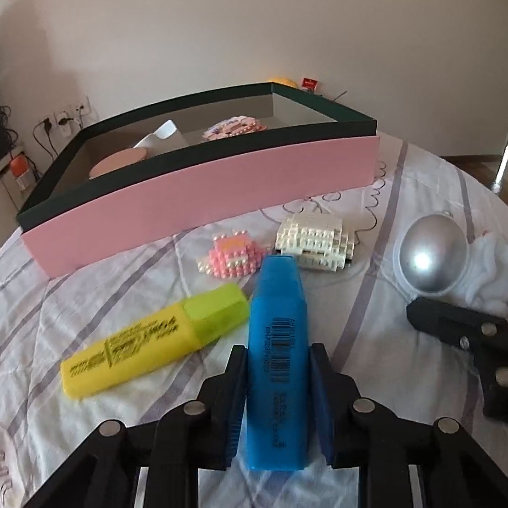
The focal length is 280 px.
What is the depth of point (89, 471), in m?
0.050
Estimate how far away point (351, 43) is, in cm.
103.8
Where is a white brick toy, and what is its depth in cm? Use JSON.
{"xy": [316, 243], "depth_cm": 14.5}
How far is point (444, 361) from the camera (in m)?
0.112
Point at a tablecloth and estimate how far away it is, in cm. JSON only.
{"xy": [53, 300], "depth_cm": 14.8}
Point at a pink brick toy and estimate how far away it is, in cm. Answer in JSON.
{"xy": [231, 254], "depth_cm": 14.8}
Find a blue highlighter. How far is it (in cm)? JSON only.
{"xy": [277, 346], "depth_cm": 10.9}
